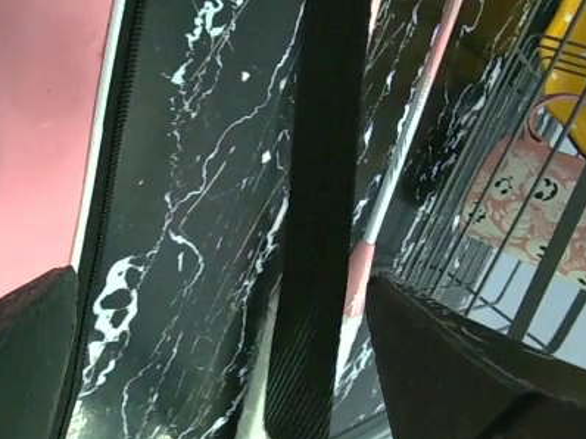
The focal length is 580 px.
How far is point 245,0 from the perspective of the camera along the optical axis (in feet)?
0.73

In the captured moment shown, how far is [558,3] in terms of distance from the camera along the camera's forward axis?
0.49 m

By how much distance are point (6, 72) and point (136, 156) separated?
0.234 feet

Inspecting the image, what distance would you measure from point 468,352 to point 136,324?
195mm

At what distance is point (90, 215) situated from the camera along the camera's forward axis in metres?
0.21

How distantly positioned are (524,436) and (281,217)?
24.4cm

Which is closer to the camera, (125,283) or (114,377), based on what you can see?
(125,283)

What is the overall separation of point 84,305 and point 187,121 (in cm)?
8.6

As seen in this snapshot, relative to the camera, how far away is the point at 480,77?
444 mm

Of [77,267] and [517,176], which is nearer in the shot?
[77,267]

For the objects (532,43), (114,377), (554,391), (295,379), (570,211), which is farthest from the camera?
(532,43)

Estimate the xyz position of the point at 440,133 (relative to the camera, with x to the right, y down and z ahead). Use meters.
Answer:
(0.107, -0.063, 0.433)

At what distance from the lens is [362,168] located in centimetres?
36.3

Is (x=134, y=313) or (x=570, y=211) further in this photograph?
(x=570, y=211)

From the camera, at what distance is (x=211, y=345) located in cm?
31.9

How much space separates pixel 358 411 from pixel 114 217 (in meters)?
0.45

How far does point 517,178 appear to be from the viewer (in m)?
0.44

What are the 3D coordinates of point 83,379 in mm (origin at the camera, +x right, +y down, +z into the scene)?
(-93, 71, 248)

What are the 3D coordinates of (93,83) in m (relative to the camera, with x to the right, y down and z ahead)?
(-0.064, -0.044, 0.178)

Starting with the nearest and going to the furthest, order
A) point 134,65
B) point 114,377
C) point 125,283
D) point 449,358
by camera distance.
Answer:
point 449,358
point 134,65
point 125,283
point 114,377

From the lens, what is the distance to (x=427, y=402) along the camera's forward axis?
10.7 centimetres

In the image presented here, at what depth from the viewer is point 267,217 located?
0.997ft

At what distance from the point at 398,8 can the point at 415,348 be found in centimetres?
24.2
